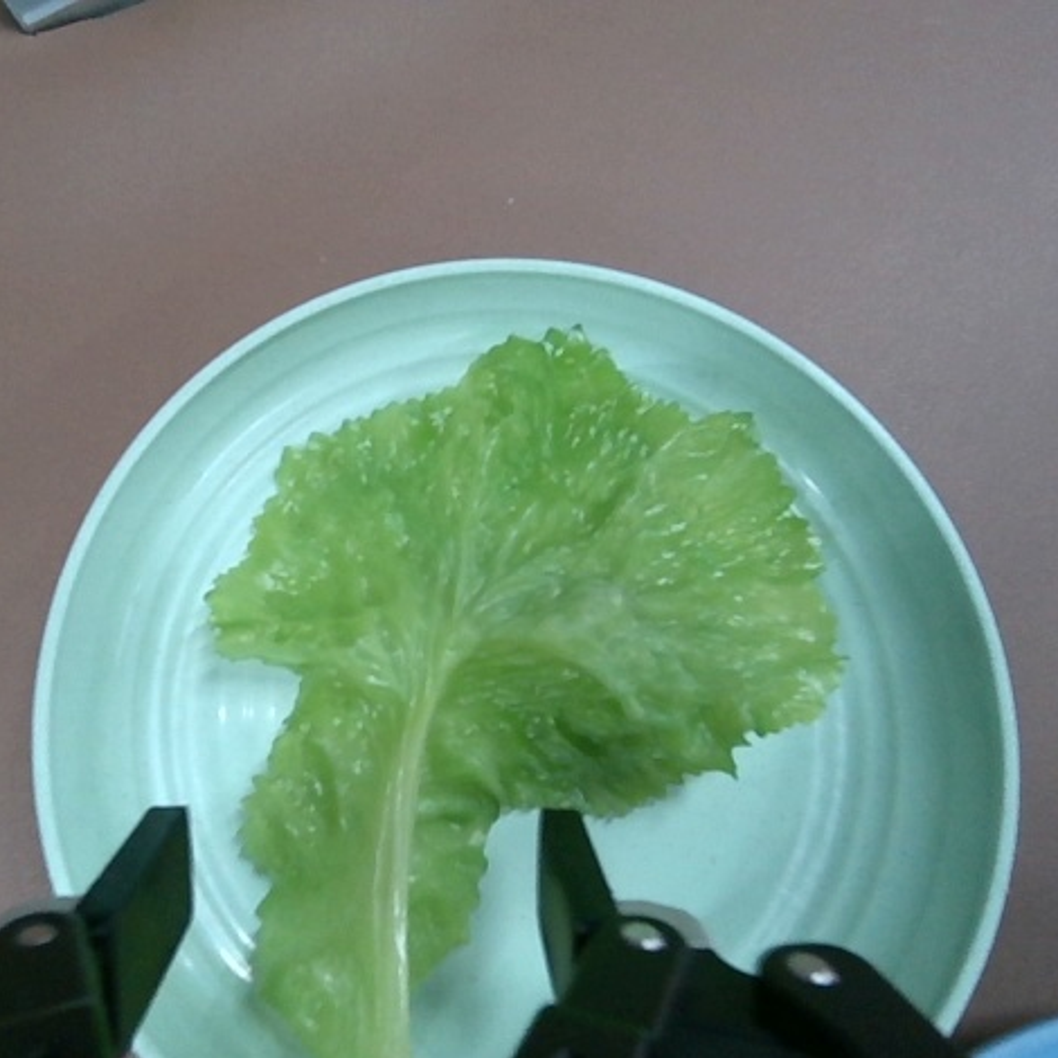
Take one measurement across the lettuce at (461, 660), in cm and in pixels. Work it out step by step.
Actual span ≈ 14.5 cm
Opposite edges: (241, 851), (747, 414)
Apparent span = √((747 − 241)² + (851 − 414)²) = 669 px
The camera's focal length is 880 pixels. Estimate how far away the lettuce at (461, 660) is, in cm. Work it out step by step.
Distance from the camera = focal length × actual span / apparent span = 880 × 14.5 / 669 = 19.1 cm
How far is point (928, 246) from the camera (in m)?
0.24
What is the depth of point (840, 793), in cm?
19.1
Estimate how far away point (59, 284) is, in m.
0.23
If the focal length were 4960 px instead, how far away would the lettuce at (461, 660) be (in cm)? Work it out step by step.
Distance from the camera = focal length × actual span / apparent span = 4960 × 14.5 / 669 = 107.5 cm
